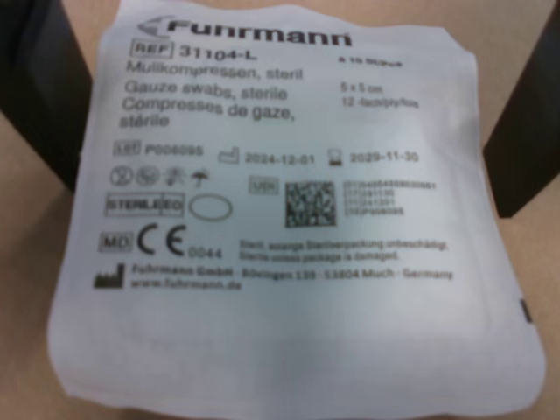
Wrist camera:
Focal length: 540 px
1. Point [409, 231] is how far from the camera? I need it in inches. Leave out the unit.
3.4
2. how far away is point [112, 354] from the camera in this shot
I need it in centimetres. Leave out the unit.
7.7
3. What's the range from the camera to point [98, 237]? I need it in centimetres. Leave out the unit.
8.3
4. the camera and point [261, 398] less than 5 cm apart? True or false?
False
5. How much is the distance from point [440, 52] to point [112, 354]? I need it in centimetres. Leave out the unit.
8.3
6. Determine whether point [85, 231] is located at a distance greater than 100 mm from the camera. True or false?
False
